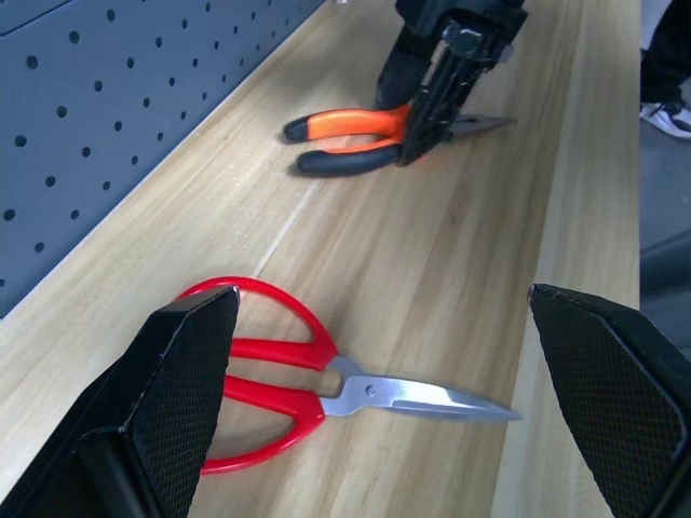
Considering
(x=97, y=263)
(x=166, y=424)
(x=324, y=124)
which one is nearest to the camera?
(x=166, y=424)

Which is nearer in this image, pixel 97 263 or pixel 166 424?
pixel 166 424

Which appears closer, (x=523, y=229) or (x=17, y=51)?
(x=17, y=51)

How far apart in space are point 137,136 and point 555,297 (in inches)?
9.77

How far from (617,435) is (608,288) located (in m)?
0.181

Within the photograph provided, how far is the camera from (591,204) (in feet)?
0.839

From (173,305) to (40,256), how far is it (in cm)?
18.6

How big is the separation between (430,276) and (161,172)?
173 millimetres

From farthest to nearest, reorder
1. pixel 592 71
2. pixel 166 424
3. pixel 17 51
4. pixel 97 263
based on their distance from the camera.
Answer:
1. pixel 592 71
2. pixel 97 263
3. pixel 17 51
4. pixel 166 424

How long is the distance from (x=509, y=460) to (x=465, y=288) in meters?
0.082

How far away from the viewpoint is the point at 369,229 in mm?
240

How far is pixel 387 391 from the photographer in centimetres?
18.6

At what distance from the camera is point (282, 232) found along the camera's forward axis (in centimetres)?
23.7

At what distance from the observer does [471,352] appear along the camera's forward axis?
200 millimetres

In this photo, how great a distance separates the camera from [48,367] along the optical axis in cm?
18.8

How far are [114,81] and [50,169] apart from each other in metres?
0.058

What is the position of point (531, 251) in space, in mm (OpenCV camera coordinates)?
(103, -6, 234)

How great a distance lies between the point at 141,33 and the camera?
0.229 metres

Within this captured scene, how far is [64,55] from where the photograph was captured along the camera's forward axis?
193 millimetres

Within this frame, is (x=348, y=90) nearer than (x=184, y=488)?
No

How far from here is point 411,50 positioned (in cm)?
25.9

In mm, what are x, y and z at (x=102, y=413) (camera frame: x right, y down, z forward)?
(-34, 21, 58)

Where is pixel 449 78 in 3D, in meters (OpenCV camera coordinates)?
(0.059, -0.103, 0.236)
